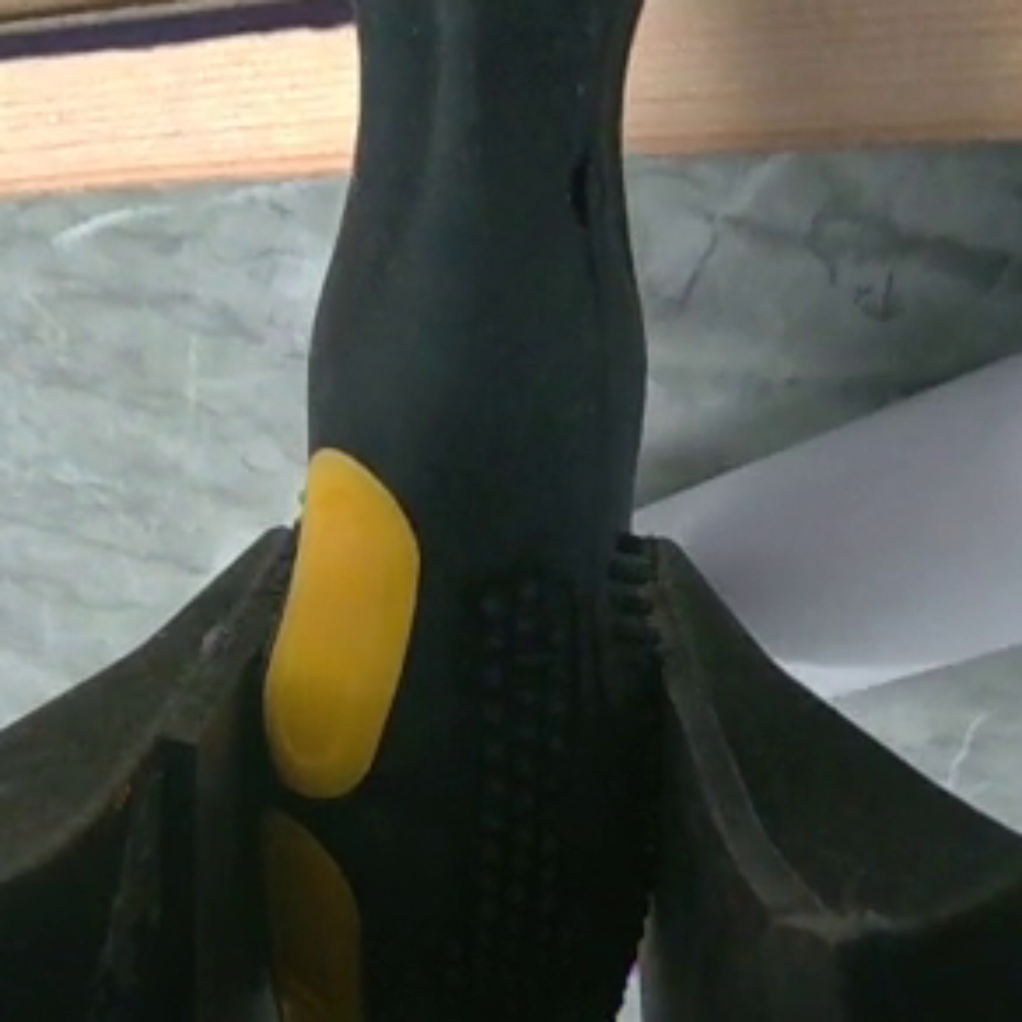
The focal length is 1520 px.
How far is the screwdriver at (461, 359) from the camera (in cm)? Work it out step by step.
Actual size ≈ 2.3 cm
Opposite edges: (311, 355), (640, 364)
Size in pixels = √((640 − 311)² + (364 − 355)²) = 329 px
Distance = focal length × actual size ÷ size in pixels = 1520 × 2.3 ÷ 329 = 10.6 cm
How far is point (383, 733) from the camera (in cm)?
10.6
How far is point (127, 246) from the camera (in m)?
0.184
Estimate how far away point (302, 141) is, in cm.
13.9
